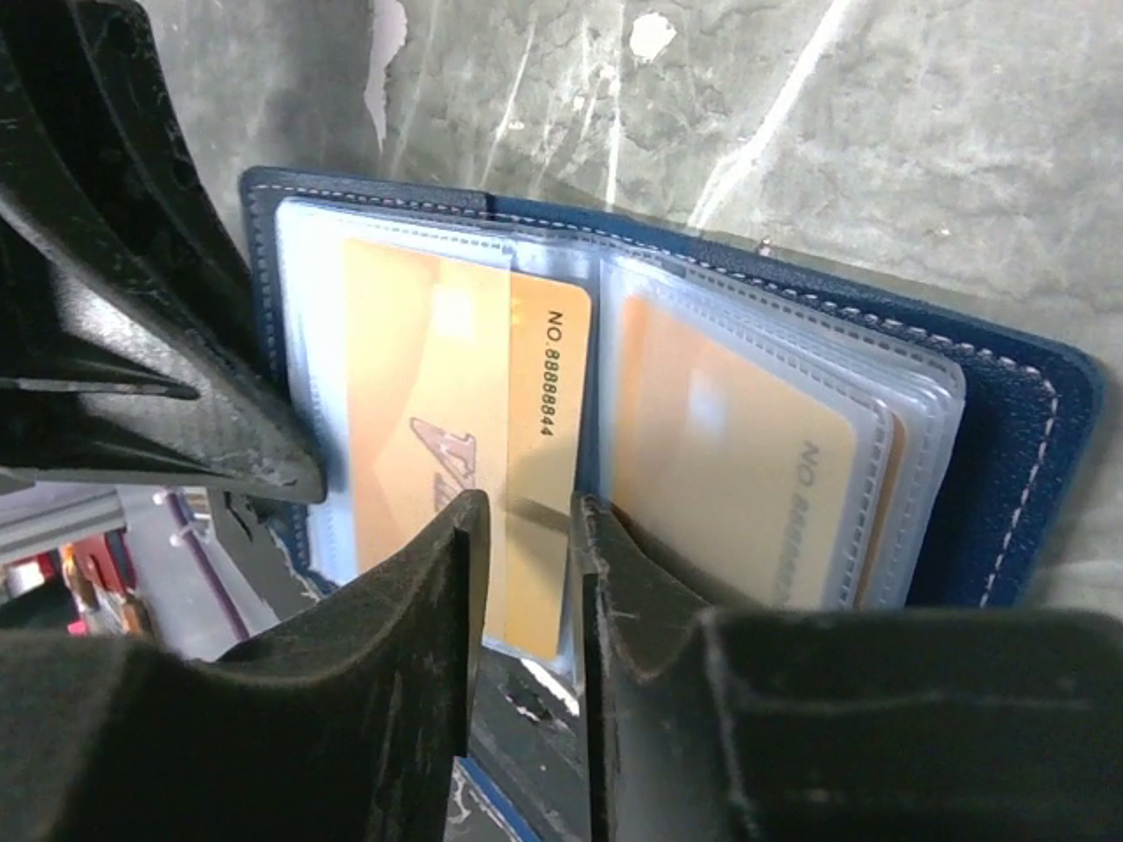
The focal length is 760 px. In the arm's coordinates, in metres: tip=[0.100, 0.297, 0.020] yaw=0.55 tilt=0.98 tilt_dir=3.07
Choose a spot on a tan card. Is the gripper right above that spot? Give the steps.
Tan card: pixel (548, 302)
Spot straight below the gripper: (534, 511)
Offset right in the image ≈ 0.005 m
Offset up in the image ≈ 0.042 m
Image right, in the arm's axes = (cos(yaw), sin(yaw)) = (cos(0.55), sin(0.55)) = (0.853, 0.523)
Image up, in the arm's axes = (-sin(yaw), cos(yaw)) = (-0.523, 0.853)
Move = offset right × image right + offset up × image up = 0.005 × (0.853, 0.523) + 0.042 × (-0.523, 0.853) = (-0.018, 0.038) m
Target = tip + move = (0.100, 0.297) + (-0.018, 0.038) = (0.082, 0.335) m
Distance to move = √((-0.018)² + 0.038²) = 0.042 m
Lined up (within 0.02 m)? 0.042 ≥ 0.02, so no
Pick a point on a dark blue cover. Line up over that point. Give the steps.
Dark blue cover: pixel (1034, 381)
Spot straight below the gripper: (534, 511)
Offset right in the image ≈ 0.077 m
Offset up in the image ≈ 0.044 m
Image right, in the arm's axes = (cos(yaw), sin(yaw)) = (cos(0.55), sin(0.55)) = (0.853, 0.523)
Image up, in the arm's axes = (-sin(yaw), cos(yaw)) = (-0.523, 0.853)
Move = offset right × image right + offset up × image up = 0.077 × (0.853, 0.523) + 0.044 × (-0.523, 0.853) = (0.043, 0.078) m
Target = tip + move = (0.100, 0.297) + (0.043, 0.078) = (0.143, 0.375) m
Distance to move = √(0.043² + 0.078²) = 0.089 m
Already lined up (within 0.02 m)? 0.089 ≥ 0.02, so no
